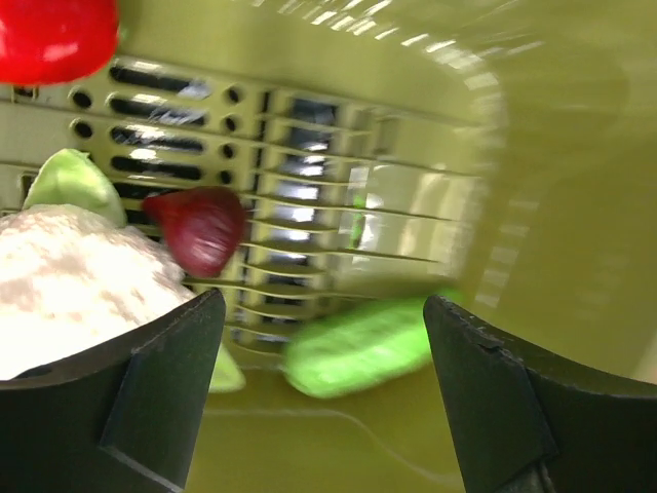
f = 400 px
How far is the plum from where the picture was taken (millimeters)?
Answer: approximately 209 millimeters
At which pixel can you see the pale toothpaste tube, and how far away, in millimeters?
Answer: not in view
